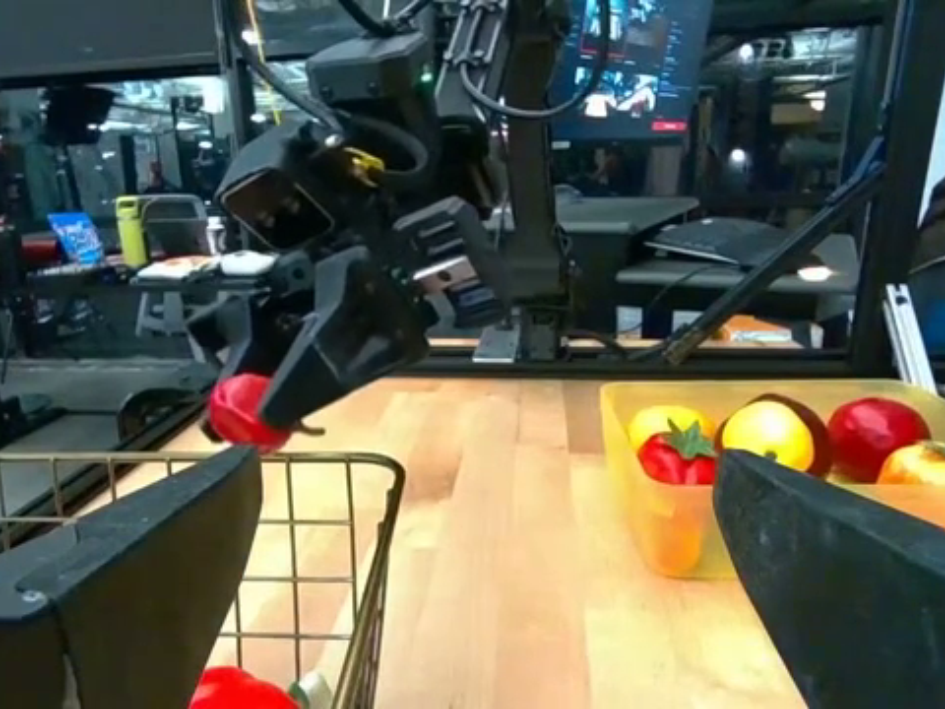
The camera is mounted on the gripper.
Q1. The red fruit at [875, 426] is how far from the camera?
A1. 15.7 in

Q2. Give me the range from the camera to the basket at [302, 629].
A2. 14.3 in

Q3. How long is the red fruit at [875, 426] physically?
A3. 2.1 in

